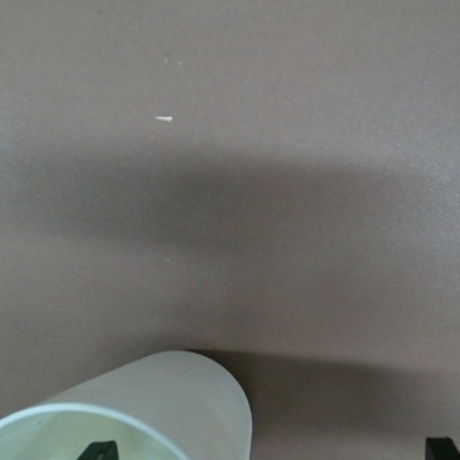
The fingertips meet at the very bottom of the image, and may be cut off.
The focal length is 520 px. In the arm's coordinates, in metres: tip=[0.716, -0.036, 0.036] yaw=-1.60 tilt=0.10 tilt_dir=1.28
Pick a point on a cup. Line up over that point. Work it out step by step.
Cup: pixel (162, 440)
Going straight down, the gripper lands at: (286, 406)
Error right in the image ≈ -0.019 m
Error up in the image ≈ 0.021 m, after correcting for the viewing angle (in raw pixels, the point is below the landing spot)
Image right, in the arm's axes = (cos(yaw), sin(yaw)) = (cos(-1.60), sin(-1.60)) = (-0.029, -1.000)
Image up, in the arm's axes = (-sin(yaw), cos(yaw)) = (1.000, -0.029)
Move = error right · image right + error up · image up = -0.019 · (-0.029, -1.000) + 0.021 · (1.000, -0.029) = (0.022, 0.018) m
New position = tip + move = (0.716, -0.036) + (0.022, 0.018) = (0.738, -0.018) m
Length of the move = √(0.022² + 0.018²) = 0.028 m
Lined up before moving (within 0.02 m)? 0.028 ≥ 0.02, so no
